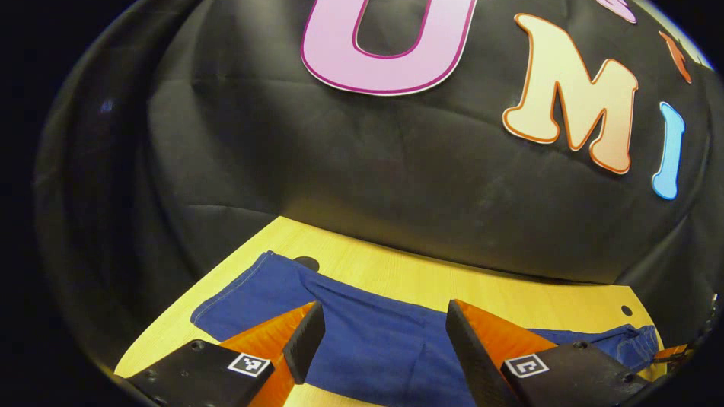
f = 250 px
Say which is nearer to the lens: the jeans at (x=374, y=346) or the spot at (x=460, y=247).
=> the jeans at (x=374, y=346)
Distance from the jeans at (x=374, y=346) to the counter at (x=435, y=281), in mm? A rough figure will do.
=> roughly 201 millimetres
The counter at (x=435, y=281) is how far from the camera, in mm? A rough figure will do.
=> roughly 421 millimetres
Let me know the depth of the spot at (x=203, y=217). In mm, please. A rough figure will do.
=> roughly 558 millimetres
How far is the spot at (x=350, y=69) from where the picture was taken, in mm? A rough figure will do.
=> roughly 338 millimetres
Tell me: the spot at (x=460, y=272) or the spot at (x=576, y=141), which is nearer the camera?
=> the spot at (x=576, y=141)
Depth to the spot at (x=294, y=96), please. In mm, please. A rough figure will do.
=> roughly 390 millimetres
